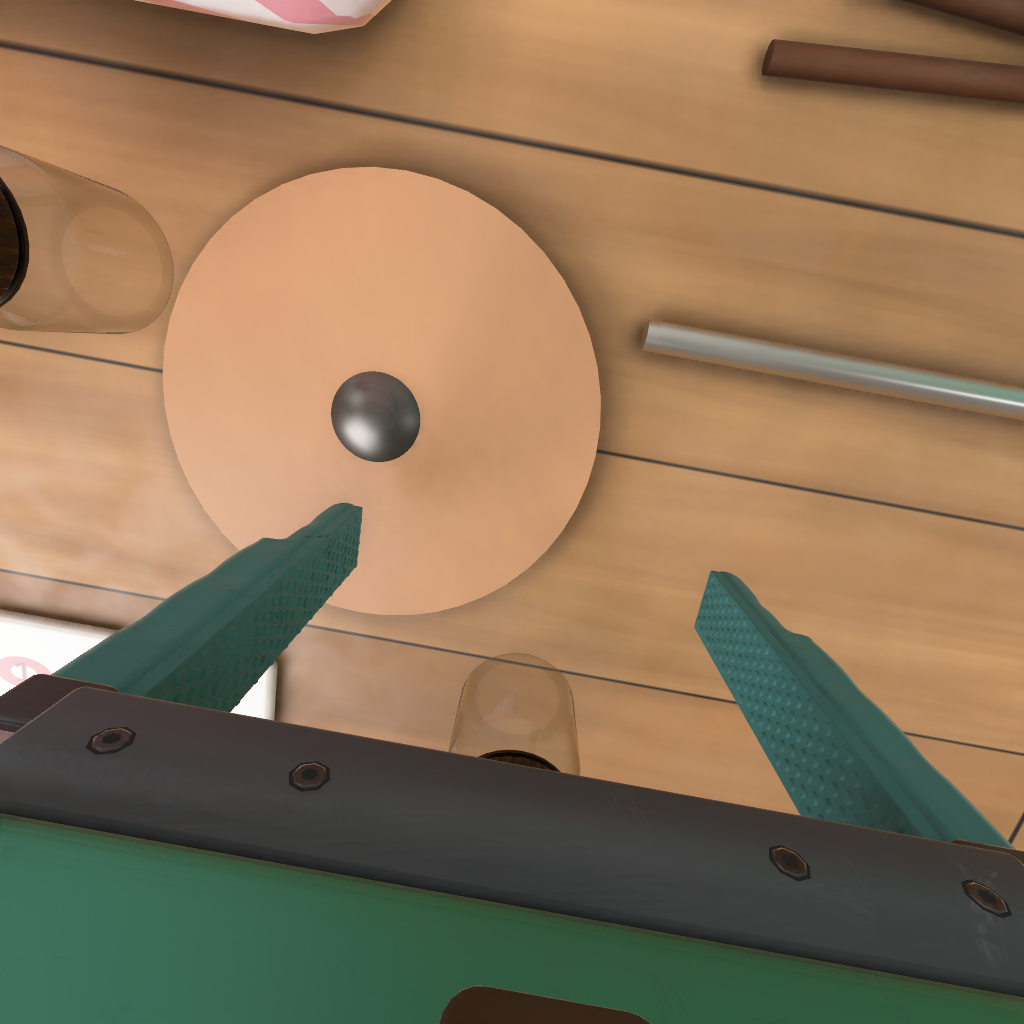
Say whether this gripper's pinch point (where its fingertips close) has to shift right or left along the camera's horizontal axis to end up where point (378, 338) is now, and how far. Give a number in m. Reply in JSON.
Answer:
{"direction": "left", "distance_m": 0.059}

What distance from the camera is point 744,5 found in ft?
0.641

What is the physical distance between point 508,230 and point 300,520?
5.68 inches

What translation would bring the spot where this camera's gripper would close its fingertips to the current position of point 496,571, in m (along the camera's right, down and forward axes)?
(-0.014, 0.005, 0.037)

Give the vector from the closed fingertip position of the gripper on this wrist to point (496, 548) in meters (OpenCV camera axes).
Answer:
(-0.014, -0.005, 0.033)

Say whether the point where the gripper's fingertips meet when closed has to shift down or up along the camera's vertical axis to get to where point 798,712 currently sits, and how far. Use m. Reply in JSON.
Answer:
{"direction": "down", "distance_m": 0.027}

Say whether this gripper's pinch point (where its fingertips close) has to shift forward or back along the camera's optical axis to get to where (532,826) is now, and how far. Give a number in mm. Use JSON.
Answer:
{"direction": "back", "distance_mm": 142}

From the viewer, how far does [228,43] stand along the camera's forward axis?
205 mm

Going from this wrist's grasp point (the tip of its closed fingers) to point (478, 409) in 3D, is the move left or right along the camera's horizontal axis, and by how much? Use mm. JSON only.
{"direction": "left", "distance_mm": 20}

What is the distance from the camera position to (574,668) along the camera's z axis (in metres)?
0.272

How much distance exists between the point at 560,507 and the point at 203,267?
0.168m

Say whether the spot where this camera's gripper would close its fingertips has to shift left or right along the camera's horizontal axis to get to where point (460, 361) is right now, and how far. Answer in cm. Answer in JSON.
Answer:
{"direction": "left", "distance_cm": 2.7}

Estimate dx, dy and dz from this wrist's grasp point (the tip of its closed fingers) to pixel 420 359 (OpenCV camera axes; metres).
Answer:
(-0.043, -0.080, 0.008)

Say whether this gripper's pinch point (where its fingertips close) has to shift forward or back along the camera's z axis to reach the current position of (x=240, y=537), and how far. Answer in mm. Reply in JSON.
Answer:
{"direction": "forward", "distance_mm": 38}

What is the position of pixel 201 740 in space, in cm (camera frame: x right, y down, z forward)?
(-3.9, 2.8, 6.9)

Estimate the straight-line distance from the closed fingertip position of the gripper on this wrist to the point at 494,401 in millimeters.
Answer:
67

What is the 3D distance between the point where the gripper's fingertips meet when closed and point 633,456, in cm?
7.3

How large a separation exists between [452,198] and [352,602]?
0.171 metres

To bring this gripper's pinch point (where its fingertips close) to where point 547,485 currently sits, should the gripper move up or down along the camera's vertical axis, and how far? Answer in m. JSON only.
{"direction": "up", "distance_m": 0.032}

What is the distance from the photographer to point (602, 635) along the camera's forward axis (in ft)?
0.874
